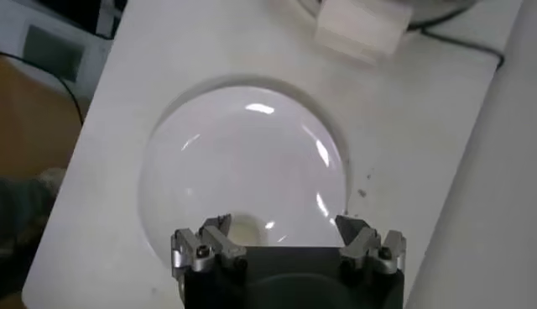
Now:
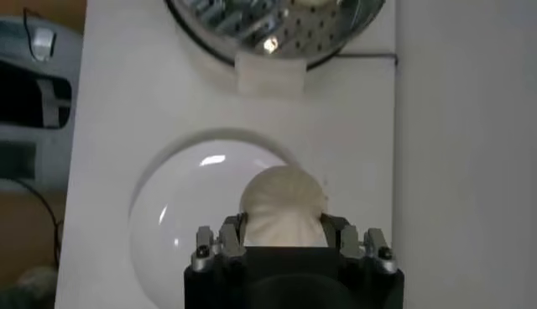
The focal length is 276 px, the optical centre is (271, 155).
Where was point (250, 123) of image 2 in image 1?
[309, 82]
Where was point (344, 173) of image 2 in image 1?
[395, 172]
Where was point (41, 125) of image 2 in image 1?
[93, 31]
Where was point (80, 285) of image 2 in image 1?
[83, 196]
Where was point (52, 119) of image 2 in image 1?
[105, 28]
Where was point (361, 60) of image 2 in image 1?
[460, 49]
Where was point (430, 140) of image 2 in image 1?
[516, 167]
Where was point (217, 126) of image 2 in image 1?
[272, 74]
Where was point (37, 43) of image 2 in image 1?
out of view
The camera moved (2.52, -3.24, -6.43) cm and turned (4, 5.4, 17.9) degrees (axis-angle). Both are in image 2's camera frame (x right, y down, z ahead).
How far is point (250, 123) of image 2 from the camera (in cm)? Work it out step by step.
In image 1: (309, 82)
Lens distortion: small
With the camera's turn undone = (309, 82) rotated by (-4, -5.4, -17.9) degrees = (262, 98)
Disparity in y = 98 − 123 = -25 px
Pixels from centre = 98 − 155 = -57 px
Depth = (focal length × move down − pixels from centre × move ahead) / disparity = (276 × (-3.24) − (-57) × (-6.43)) / (-25) = (-894.24 − 366.51) / (-25) = -1260.75 / (-25) = 50.4 cm
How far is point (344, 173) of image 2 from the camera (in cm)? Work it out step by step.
In image 1: (395, 172)
Lens distortion: small
With the camera's turn undone = (395, 172) rotated by (-4, -5.4, -17.9) degrees = (368, 156)
Disparity in x = 368 − 344 = 24 px
Pixels from centre = 368 − 271 = 97 px
Depth = (focal length × move right − pixels from centre × move ahead) / disparity = (276 × 2.52 − 97 × (-6.43)) / 24 = (695.52 − (-623.71)) / 24 = 1319.23 / 24 = 55.0 cm
